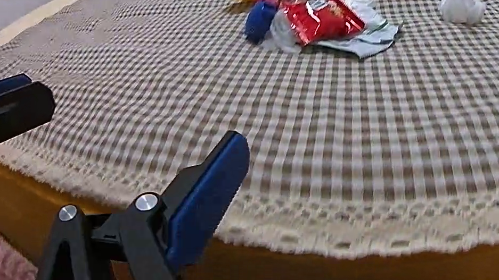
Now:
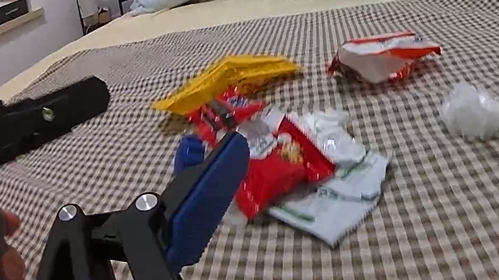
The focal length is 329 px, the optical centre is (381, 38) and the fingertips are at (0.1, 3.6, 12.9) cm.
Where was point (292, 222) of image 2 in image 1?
[333, 47]
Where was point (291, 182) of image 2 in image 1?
[333, 28]
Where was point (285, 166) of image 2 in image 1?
[331, 16]
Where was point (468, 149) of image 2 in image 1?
[455, 27]
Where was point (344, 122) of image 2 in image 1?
[372, 4]
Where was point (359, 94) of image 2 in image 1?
out of view
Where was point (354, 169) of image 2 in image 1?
[376, 30]
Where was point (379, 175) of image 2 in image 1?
[393, 33]
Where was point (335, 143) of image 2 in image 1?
[365, 14]
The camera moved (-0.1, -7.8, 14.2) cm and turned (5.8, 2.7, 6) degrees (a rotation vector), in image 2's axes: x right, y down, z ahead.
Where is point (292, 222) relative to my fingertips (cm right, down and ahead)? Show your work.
Same point in image 1: (333, 47)
Lens distortion: too large to triangulate
Depth ≈ 19.5 cm
Right of the camera ≈ -6.2 cm
Down from the camera ≈ 12.8 cm
From the fingertips = (right, down, depth) - fingertips = (-6.2, 12.8, 19.5) - (0.1, 3.6, 12.9) = (-6.3, 9.2, 6.6) cm
If I closed now, would that point be between the fingertips? no
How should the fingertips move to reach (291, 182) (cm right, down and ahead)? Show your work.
Same point in image 1: (333, 28)
Lens distortion: too large to triangulate
Depth ≈ 22.6 cm
Right of the camera ≈ -6.9 cm
Down from the camera ≈ 11.0 cm
From the fingertips = (right, down, depth) - fingertips = (-6.9, 11.0, 22.6) - (0.1, 3.6, 12.9) = (-7.0, 7.4, 9.7) cm
If I closed now, would that point be between the fingertips? no
